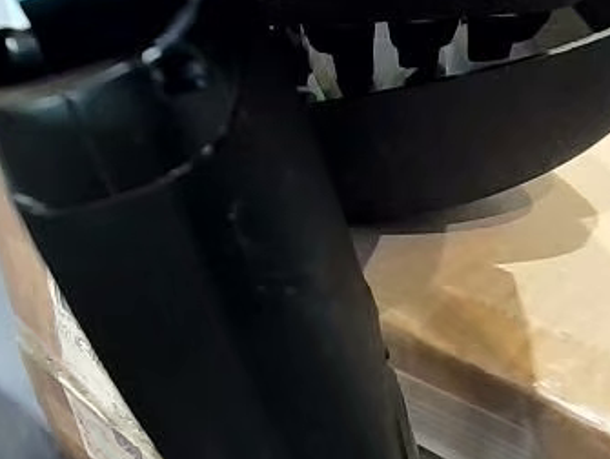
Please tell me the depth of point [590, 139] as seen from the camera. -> 9.9 cm
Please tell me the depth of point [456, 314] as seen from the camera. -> 10.1 cm
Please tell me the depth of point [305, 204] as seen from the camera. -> 6.0 cm
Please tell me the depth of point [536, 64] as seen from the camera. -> 9.2 cm
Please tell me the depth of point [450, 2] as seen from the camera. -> 6.3 cm
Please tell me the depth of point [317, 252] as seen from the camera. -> 6.1 cm
